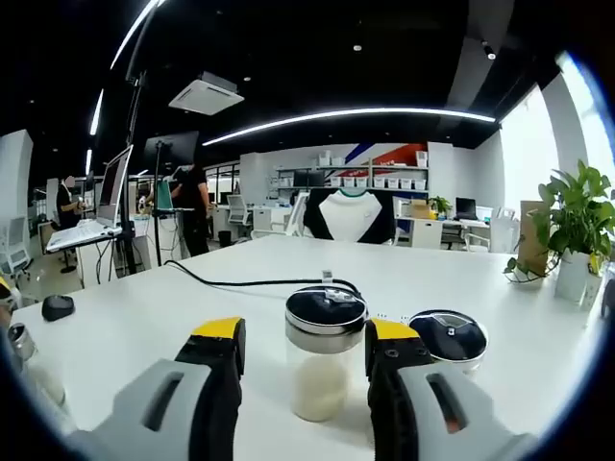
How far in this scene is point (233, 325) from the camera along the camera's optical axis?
9.1cm

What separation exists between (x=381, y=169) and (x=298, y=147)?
243.6cm

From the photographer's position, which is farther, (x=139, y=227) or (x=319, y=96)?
(x=319, y=96)

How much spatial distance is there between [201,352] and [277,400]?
0.483ft

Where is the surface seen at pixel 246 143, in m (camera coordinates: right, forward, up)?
(-1.691, 5.361, 2.523)

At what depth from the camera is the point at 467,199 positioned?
7.345 feet

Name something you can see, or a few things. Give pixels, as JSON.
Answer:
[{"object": "potted plant", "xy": [570, 230]}, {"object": "black cable", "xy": [250, 283]}]

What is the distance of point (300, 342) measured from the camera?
0.112 m

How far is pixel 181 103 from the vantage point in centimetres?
227.1

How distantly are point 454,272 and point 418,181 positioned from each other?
4.382 meters

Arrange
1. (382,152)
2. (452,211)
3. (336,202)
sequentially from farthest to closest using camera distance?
(382,152), (452,211), (336,202)

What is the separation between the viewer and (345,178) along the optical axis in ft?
16.309

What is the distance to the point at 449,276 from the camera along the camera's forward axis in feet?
1.478

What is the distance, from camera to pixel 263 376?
179 millimetres

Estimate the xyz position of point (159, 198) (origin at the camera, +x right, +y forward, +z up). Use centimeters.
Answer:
(-125.6, 140.7, 27.4)

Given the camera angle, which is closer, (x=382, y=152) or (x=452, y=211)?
(x=452, y=211)

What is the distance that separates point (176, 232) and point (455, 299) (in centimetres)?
204.5

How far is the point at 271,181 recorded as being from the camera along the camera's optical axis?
5711 mm
